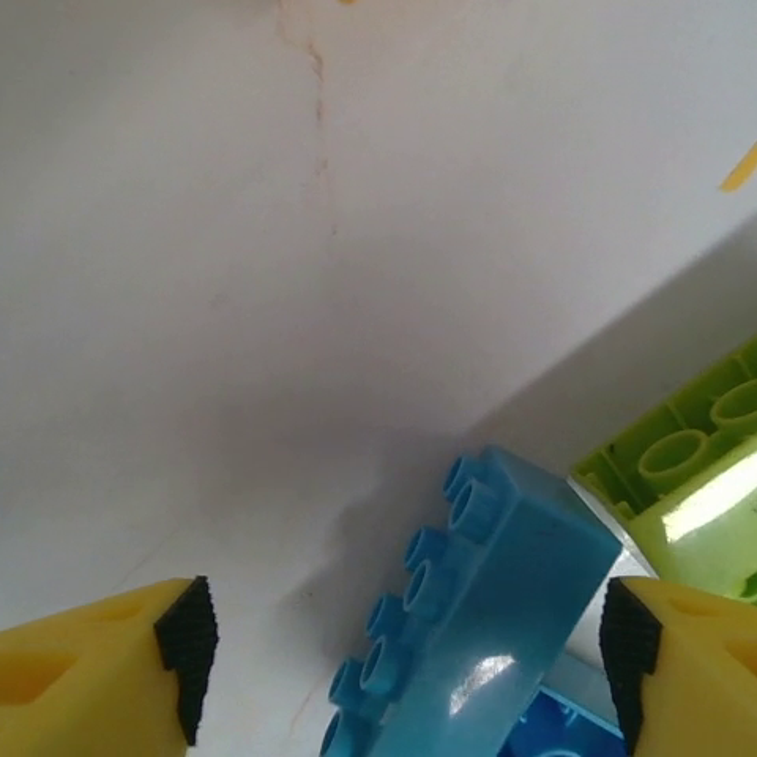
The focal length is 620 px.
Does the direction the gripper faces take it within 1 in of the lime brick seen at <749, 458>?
no
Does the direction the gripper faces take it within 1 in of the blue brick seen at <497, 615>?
yes
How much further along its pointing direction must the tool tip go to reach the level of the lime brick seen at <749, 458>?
11 mm
